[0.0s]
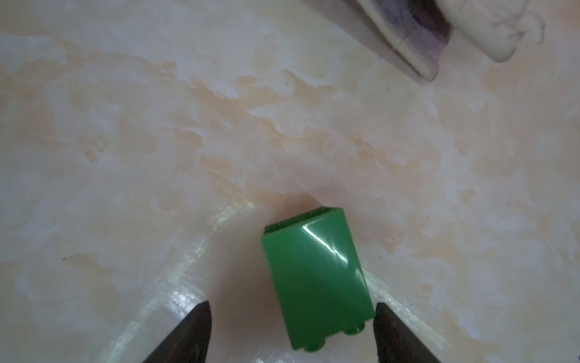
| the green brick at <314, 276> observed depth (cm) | 8.4 |
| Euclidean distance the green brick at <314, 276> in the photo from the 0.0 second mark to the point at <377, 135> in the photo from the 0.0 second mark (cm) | 7.6 |
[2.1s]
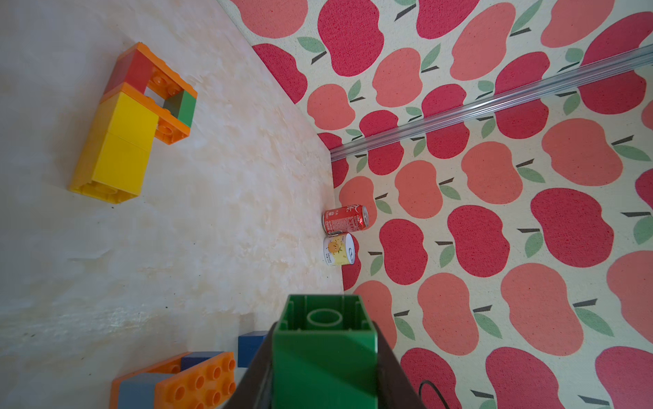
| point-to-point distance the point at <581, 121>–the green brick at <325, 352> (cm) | 94.4 |
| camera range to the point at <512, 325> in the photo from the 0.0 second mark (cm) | 11.8 |
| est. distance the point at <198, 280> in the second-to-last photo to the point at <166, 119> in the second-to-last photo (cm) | 7.4 |
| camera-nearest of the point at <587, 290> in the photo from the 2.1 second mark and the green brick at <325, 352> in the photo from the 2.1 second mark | green brick at <325, 352> in the photo from the 2.1 second mark |
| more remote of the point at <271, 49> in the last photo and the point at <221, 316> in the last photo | point at <271, 49> in the last photo |
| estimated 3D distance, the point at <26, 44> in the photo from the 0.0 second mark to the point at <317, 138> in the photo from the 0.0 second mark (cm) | 14.8 |
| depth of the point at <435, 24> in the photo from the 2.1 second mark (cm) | 51.4 |
